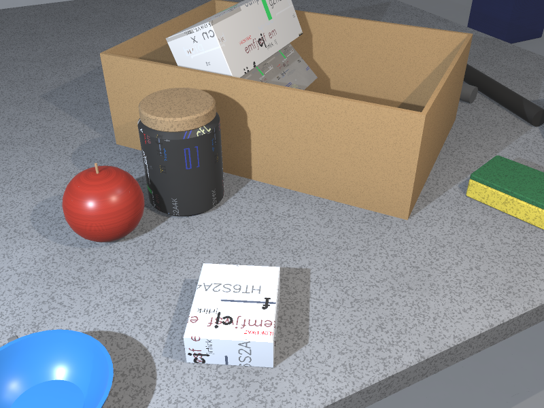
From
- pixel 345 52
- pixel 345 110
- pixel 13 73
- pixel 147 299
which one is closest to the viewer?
pixel 147 299

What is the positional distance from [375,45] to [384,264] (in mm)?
365

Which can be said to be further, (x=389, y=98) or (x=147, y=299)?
(x=389, y=98)

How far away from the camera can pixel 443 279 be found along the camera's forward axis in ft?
1.654

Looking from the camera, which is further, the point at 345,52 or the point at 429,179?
the point at 345,52

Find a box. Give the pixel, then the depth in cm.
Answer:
(236, 37), 63.2 cm

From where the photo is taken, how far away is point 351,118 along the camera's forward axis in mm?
546

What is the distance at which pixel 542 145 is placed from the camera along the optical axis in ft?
2.332

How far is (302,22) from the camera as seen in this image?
0.789 meters

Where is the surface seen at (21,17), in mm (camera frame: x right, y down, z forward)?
(-529, -394, 1170)

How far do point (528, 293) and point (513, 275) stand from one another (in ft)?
0.077

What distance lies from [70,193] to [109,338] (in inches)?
5.75

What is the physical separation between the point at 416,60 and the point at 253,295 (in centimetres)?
45.3

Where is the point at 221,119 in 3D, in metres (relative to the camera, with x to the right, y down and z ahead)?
(-0.056, -0.094, 0.618)

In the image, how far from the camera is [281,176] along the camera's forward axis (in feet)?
2.042

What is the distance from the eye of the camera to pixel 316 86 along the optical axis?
833 millimetres

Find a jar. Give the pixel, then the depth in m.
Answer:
(181, 151), 0.533 m

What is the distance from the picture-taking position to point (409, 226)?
571mm

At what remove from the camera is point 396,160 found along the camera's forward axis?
0.548 metres
